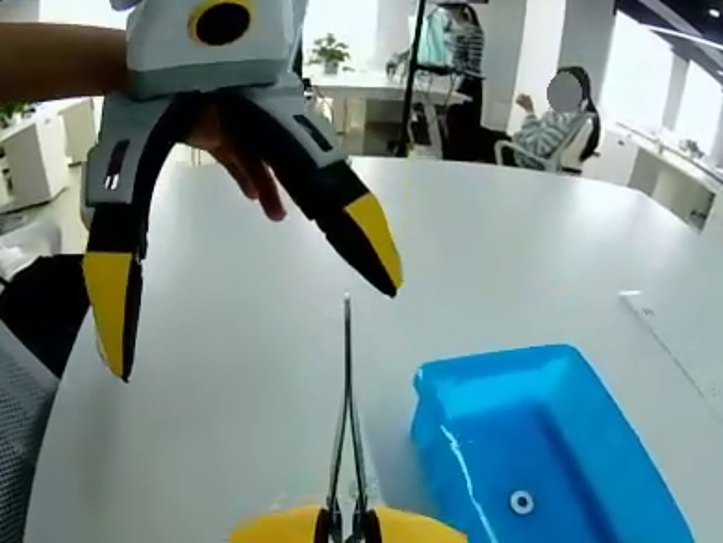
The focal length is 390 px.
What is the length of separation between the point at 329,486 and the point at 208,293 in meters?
0.210

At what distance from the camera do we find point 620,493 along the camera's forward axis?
6.61 inches

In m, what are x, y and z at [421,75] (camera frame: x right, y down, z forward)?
(0.325, -1.080, 1.929)

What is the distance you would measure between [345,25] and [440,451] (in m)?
3.982

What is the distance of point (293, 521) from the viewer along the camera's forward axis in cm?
8.4

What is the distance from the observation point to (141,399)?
229 mm

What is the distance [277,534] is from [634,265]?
0.589 m

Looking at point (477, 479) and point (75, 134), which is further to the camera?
point (75, 134)

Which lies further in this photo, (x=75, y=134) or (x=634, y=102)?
(x=634, y=102)

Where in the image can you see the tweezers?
(345,401)

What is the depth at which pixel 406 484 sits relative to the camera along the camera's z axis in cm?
19.9

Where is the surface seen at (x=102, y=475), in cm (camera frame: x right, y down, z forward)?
(-15.8, 11.7, 17.5)

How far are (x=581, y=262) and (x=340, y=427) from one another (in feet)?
1.301

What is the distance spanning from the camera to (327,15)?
3.181 meters

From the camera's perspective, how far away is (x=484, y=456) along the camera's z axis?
215mm

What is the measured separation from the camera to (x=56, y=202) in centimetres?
234.0

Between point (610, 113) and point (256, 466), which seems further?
point (610, 113)

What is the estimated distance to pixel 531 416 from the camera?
0.798 ft
